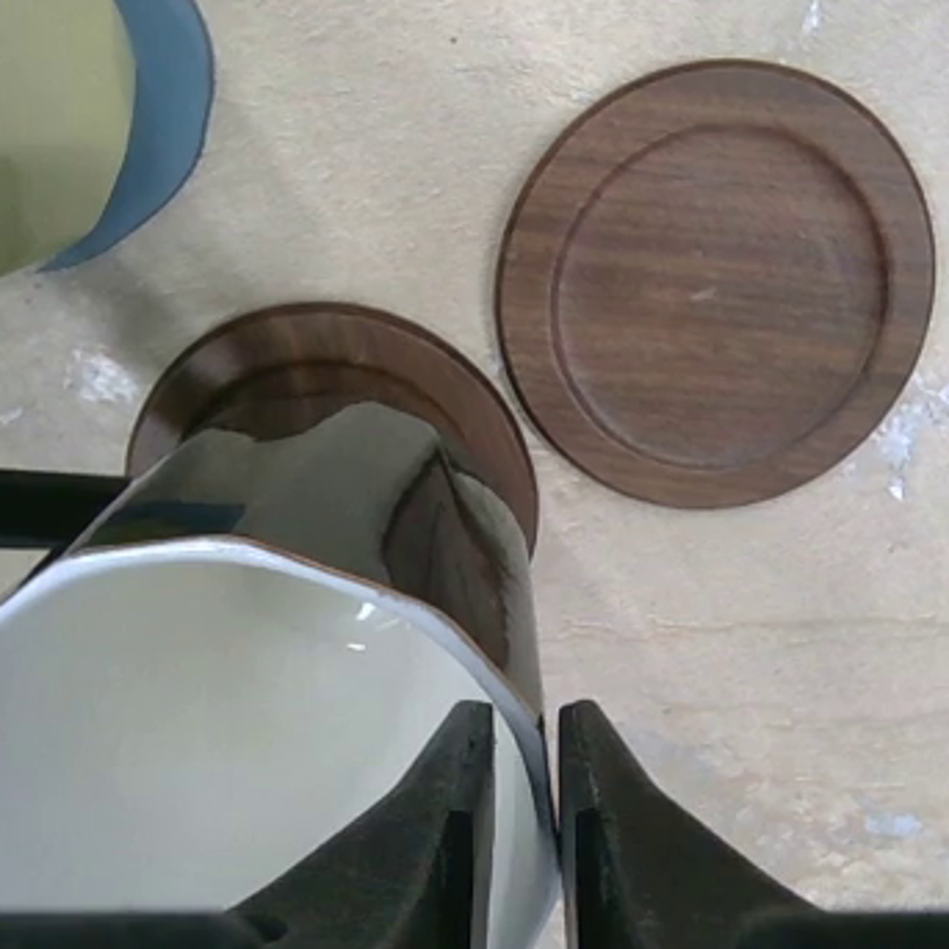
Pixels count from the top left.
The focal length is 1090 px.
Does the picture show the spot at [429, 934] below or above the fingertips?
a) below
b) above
a) below
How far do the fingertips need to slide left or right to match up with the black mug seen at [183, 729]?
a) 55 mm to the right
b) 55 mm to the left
b) 55 mm to the left
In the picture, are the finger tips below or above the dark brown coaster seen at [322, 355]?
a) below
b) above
a) below
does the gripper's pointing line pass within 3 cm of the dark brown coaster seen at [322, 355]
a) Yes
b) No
b) No
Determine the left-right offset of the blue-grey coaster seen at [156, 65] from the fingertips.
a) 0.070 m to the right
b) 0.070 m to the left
b) 0.070 m to the left
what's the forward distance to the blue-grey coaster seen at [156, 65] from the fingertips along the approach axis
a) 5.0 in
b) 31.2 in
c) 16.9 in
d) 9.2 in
a) 5.0 in
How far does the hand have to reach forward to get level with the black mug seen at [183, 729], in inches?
0.5 in
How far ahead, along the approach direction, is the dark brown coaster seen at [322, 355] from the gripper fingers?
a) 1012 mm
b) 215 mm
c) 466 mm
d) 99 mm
d) 99 mm
